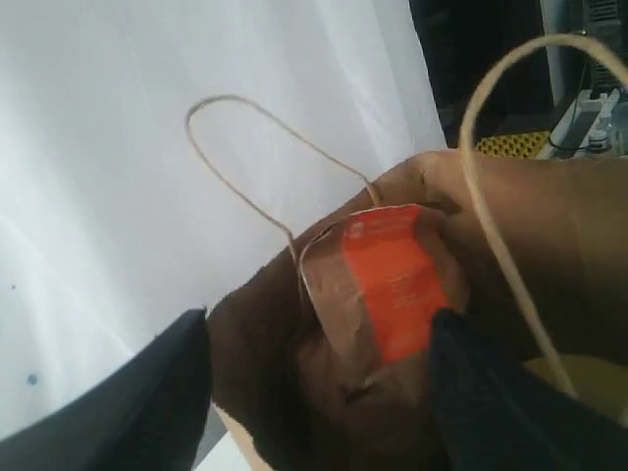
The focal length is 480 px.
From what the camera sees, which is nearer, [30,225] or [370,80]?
[30,225]

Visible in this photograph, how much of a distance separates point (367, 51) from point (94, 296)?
0.515m

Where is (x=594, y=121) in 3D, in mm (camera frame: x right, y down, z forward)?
(1511, -496, 2618)

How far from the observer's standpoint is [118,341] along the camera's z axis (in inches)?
19.72

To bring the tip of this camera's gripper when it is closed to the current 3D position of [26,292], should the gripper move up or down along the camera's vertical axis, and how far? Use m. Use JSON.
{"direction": "down", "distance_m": 0.042}

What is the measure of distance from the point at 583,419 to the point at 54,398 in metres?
0.538

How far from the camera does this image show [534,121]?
2.909 metres

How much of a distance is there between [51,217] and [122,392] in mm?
419

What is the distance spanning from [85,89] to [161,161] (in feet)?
0.326

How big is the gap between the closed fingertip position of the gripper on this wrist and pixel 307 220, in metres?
0.572

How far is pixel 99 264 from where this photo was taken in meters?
0.476

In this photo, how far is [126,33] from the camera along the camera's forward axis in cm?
46.8

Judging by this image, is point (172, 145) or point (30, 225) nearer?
point (30, 225)

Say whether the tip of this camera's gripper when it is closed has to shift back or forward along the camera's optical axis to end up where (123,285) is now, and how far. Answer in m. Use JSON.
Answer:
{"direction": "forward", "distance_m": 0.375}

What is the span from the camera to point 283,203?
652 millimetres

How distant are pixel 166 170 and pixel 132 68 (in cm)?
10.6

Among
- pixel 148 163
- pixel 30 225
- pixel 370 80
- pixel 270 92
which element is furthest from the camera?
pixel 370 80

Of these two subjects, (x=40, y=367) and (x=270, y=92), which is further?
(x=270, y=92)

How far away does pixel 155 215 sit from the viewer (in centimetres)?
51.2

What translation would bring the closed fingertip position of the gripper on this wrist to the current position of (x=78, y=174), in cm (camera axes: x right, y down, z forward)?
(-21.8, -6.8, 33.0)

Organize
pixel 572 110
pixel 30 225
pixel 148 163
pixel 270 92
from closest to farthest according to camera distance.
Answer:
pixel 30 225 → pixel 148 163 → pixel 270 92 → pixel 572 110

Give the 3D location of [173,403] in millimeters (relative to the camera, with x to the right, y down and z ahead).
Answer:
(-27, 36, 93)

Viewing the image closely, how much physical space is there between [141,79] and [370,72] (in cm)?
38.1

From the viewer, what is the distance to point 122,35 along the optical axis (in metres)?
0.466

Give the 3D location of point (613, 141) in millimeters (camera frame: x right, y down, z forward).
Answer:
(1443, -344, 2338)

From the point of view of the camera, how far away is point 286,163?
2.126ft

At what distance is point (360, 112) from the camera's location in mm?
751
